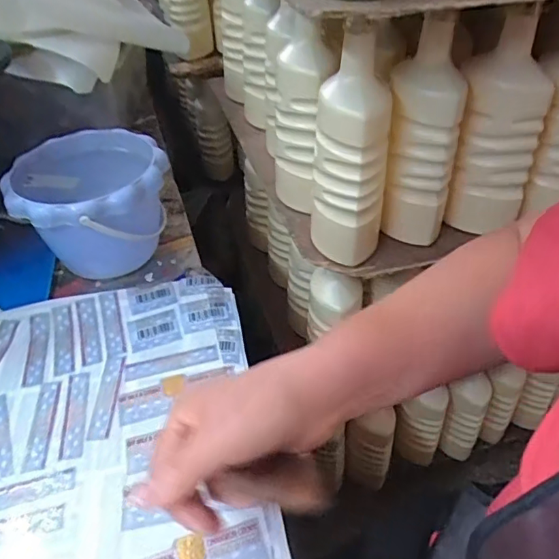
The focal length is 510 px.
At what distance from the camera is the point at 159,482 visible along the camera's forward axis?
27.0 centimetres

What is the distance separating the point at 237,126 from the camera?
2.639 ft

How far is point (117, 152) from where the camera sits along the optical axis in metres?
0.565

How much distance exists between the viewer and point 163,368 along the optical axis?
0.461 m

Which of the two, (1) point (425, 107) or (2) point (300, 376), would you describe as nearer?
(2) point (300, 376)

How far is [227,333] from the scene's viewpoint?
491mm

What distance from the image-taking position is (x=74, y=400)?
0.442m

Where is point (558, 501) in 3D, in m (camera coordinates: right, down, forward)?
(0.115, 0.092, 0.210)

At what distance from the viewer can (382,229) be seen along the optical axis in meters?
0.592

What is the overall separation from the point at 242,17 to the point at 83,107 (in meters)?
0.262

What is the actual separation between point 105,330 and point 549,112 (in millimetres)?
490

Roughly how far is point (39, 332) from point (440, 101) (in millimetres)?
435

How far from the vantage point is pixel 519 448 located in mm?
1144

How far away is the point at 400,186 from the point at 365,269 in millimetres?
96

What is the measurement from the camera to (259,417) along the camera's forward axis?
0.272 metres

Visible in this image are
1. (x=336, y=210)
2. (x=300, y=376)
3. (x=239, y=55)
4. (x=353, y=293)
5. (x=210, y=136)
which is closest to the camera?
(x=300, y=376)

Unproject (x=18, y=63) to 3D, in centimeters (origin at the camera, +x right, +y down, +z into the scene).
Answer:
(-28.9, -23.9, 56.5)

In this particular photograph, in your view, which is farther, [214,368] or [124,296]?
[124,296]

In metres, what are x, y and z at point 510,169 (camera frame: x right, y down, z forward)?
(0.240, -0.115, 0.530)

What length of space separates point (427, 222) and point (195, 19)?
690 millimetres

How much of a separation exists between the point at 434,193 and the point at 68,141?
1.306 feet

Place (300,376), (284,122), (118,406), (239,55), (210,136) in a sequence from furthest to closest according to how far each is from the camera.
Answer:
(210,136) > (239,55) > (284,122) > (118,406) > (300,376)

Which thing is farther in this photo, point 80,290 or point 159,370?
point 80,290
